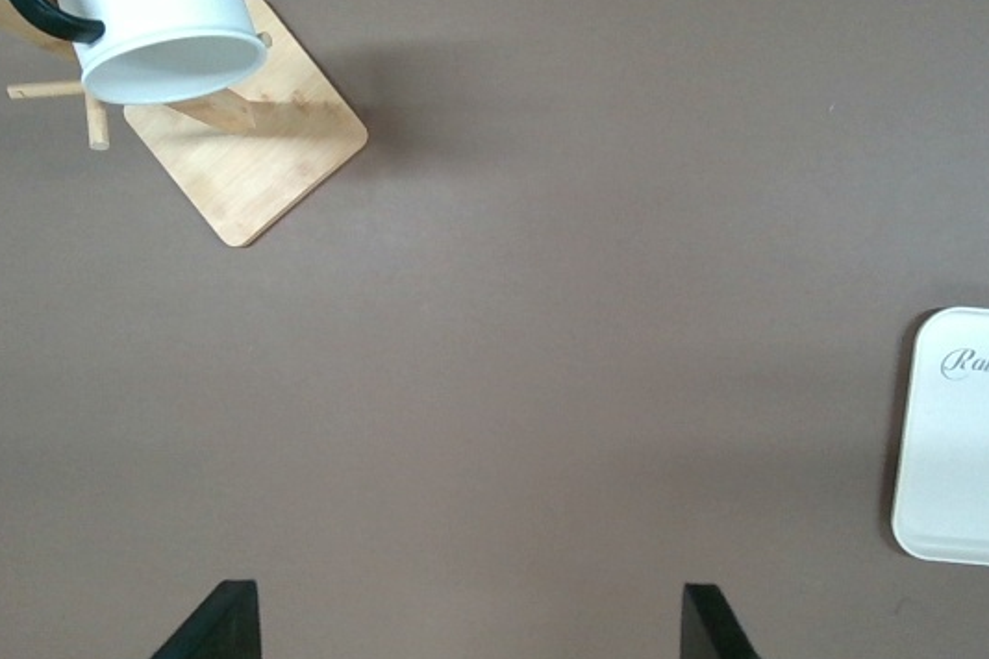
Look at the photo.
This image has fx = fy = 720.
What forward advance puts the fingertips level with the cup? I need it in millimeters.
Answer: 186
L/R offset to the cup from the tips? I need it in millimeters. Count left as positive.
Answer: +159
End effector frame, image vertical: up or down toward the cup?
Answer: up
